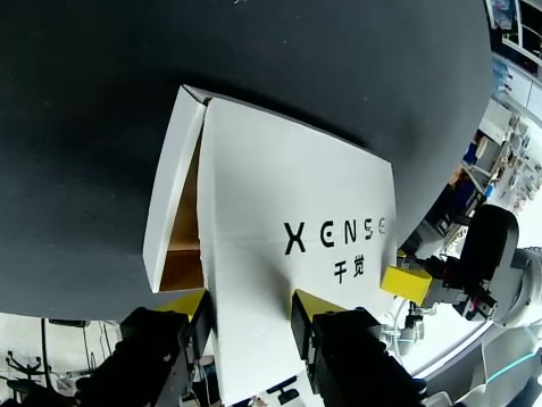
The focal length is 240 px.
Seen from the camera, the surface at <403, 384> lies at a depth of 4.7cm.
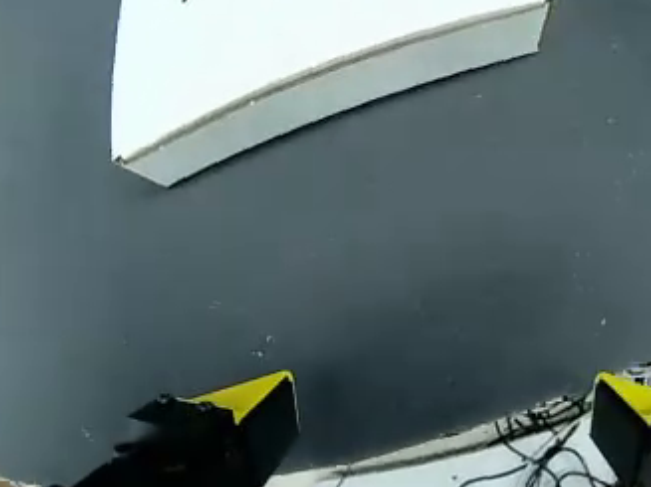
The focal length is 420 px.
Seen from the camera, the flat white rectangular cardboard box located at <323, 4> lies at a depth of 15.1cm.
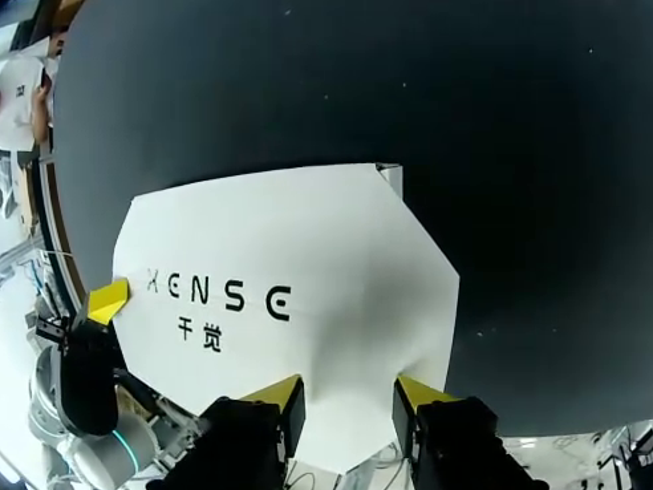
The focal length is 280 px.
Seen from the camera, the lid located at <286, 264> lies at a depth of 12.1cm.
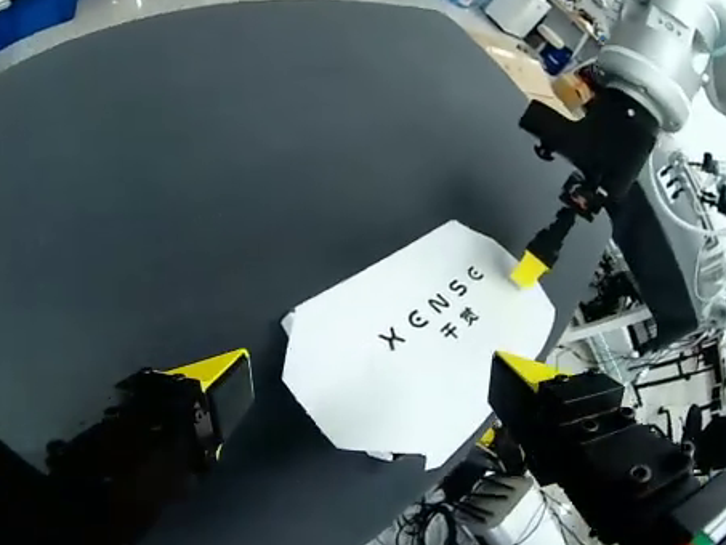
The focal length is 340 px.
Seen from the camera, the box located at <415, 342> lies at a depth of 26.4cm.
